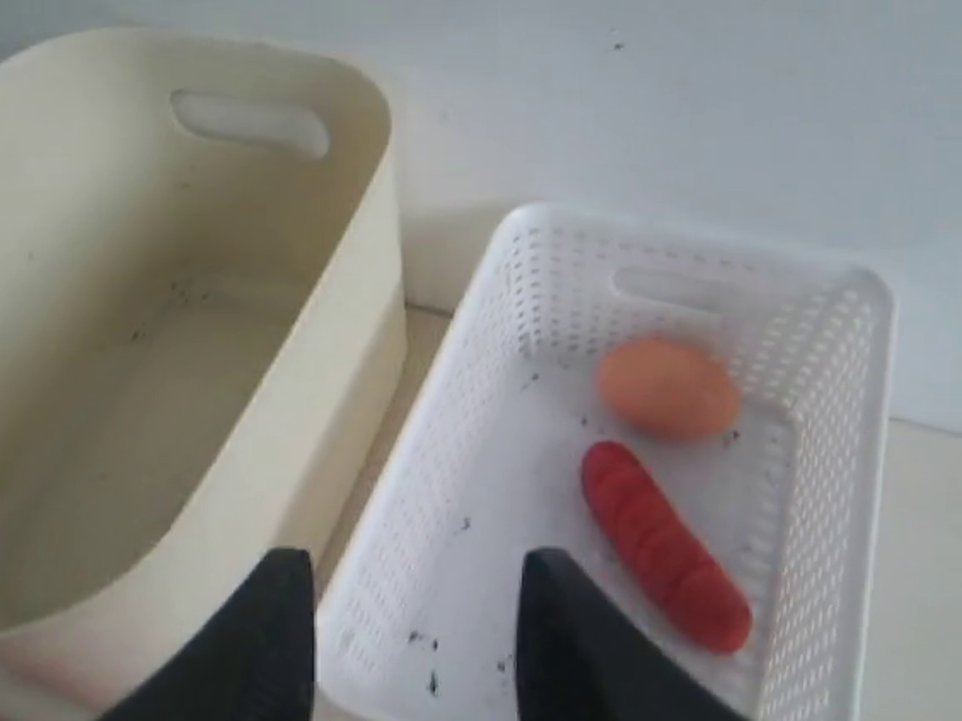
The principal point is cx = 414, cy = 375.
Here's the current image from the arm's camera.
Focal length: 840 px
Query: x, y, z in centimeters of the brown egg relative to the camera (x right, y down, z forward)?
Result: (10.2, 0.3, 34.8)
